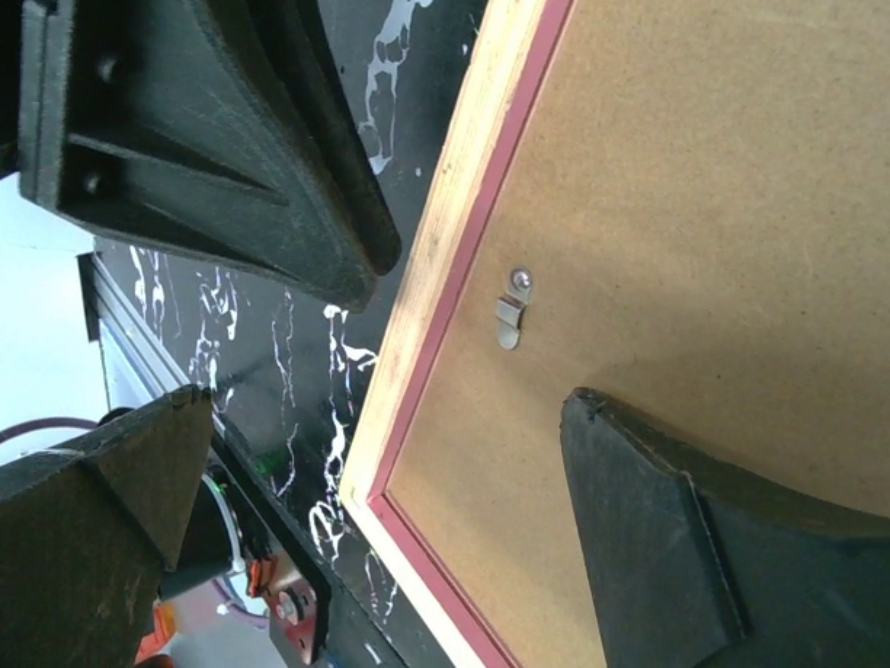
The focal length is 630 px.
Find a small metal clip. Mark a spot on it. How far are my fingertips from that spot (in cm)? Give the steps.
Where the fingertips would meet: pixel (380, 400), depth ≈ 14.9 cm
Small metal clip: pixel (509, 310), depth ≈ 16.2 cm
Forward = object depth − fingertip depth = 16.2 − 14.9 = 1.3 cm
Right of the fingertips ≈ 3.2 cm
Down from the fingertips ≈ -2.1 cm
Distance = √(forward² + right² + down²) = √(1.3² + 3.2² + (-2.1)²) = 4.0 cm
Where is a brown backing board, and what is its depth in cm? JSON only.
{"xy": [761, 216], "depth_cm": 11.1}
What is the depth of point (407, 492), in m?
0.22
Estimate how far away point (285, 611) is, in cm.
35.1
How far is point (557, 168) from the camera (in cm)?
14.2
